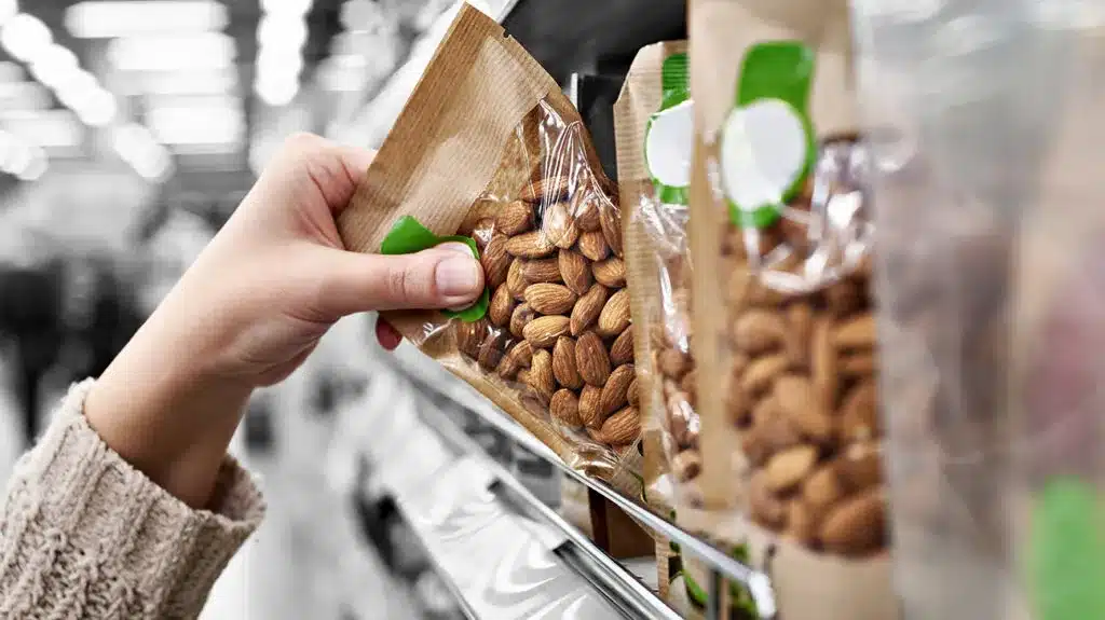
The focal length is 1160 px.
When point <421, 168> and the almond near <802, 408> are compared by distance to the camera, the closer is the almond near <802, 408>.
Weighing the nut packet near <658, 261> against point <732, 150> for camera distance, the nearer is point <732, 150>.
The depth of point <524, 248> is 20.6 inches.
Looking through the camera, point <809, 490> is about 11.9 inches away.
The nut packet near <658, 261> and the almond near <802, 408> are 5.6 inches apart.
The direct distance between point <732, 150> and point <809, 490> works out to 3.8 inches.
